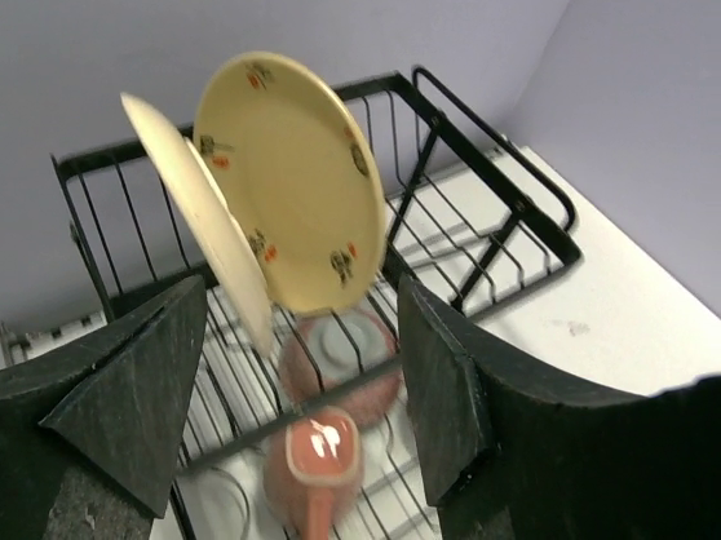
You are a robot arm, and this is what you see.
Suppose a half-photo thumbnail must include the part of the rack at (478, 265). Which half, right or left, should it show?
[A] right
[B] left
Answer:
A
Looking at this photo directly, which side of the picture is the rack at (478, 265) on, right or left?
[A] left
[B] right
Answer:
B
